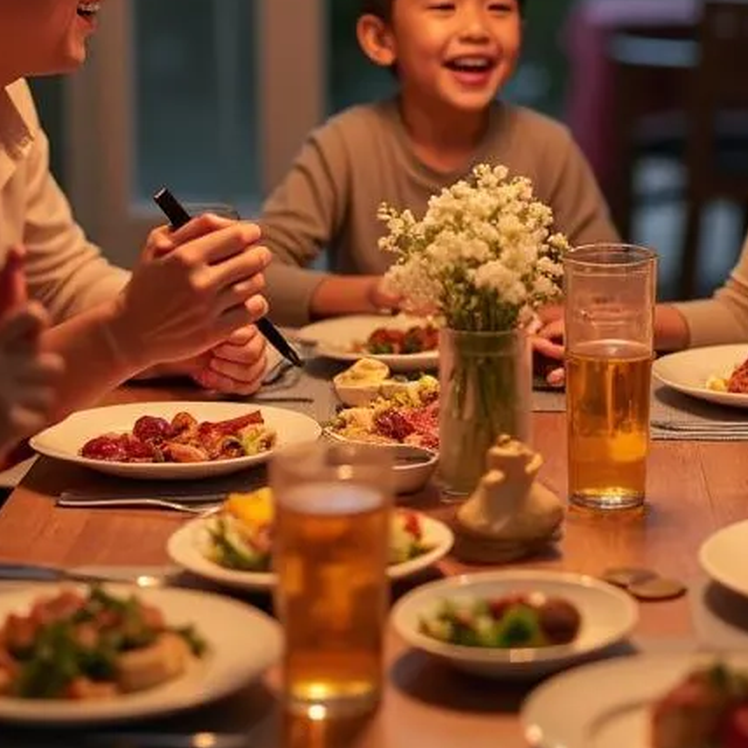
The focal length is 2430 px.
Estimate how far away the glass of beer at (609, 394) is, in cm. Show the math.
Opposite edges: (611, 244), (604, 511)
Actual size ≈ 22.1 cm
Size in pixels = √((611 − 604)² + (511 − 244)²) = 267 px
Distance from the camera = focal length × actual size ÷ size in pixels = 2430 × 22.1 ÷ 267 = 201.1 cm
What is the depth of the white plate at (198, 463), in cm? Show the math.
Opposite edges: (31, 441), (317, 439)
Actual size ≈ 25.6 cm
Size in pixels = √((317 − 31)² + (441 − 439)²) = 286 px
Distance from the camera = focal length × actual size ÷ size in pixels = 2430 × 25.6 ÷ 286 = 217.5 cm
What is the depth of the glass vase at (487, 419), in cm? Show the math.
Opposite edges: (463, 330), (457, 502)
Actual size ≈ 14.2 cm
Size in pixels = √((463 − 457)² + (502 − 330)²) = 172 px
Distance from the camera = focal length × actual size ÷ size in pixels = 2430 × 14.2 ÷ 172 = 200.6 cm
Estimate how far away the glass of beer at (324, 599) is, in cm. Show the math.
Opposite edges: (331, 441), (331, 721)
Actual size ≈ 17.9 cm
Size in pixels = 721 − 441 = 280 px
Distance from the camera = focal length × actual size ÷ size in pixels = 2430 × 17.9 ÷ 280 = 155.3 cm
